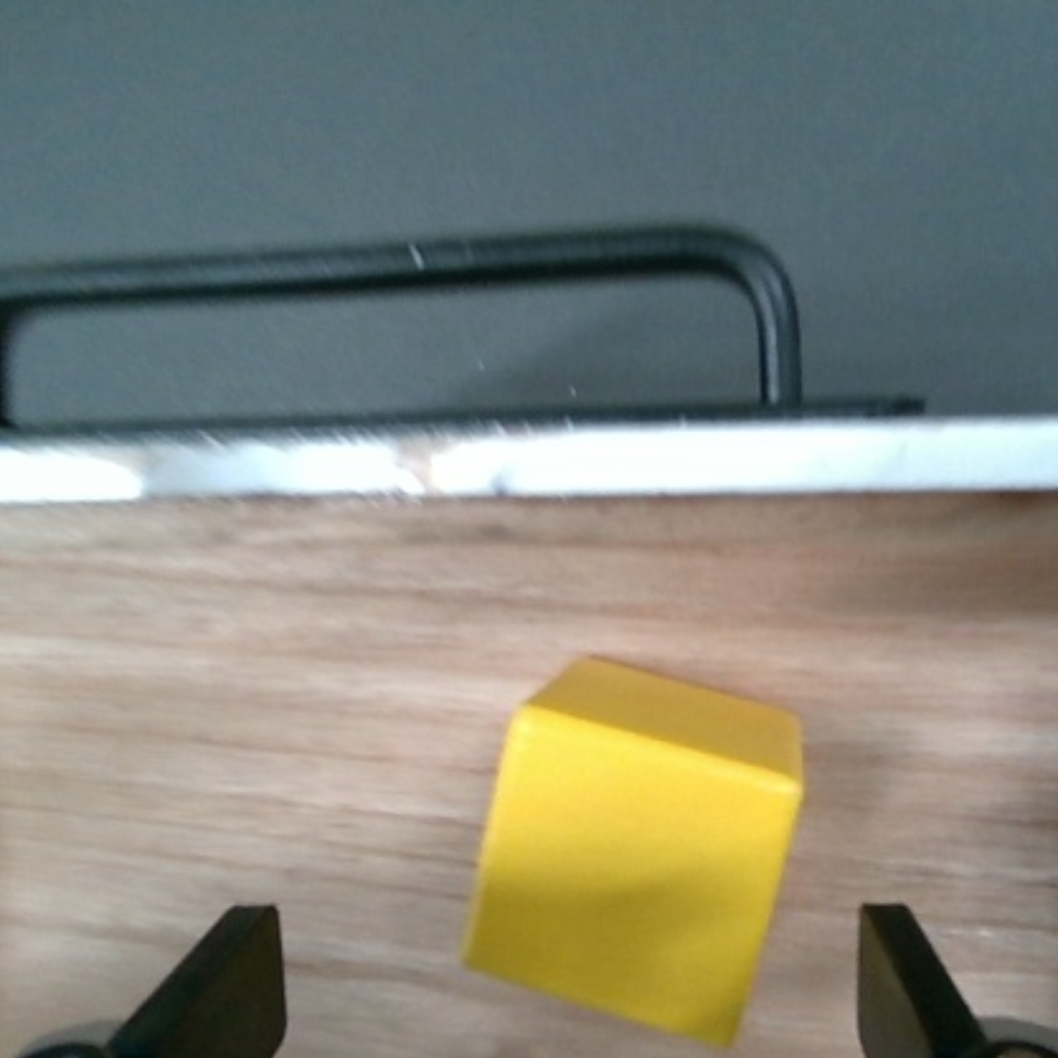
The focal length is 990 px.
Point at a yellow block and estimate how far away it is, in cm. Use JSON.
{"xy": [635, 851], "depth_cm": 16.7}
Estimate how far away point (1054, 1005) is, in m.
0.211
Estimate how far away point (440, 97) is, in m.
0.304
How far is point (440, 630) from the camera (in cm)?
21.8
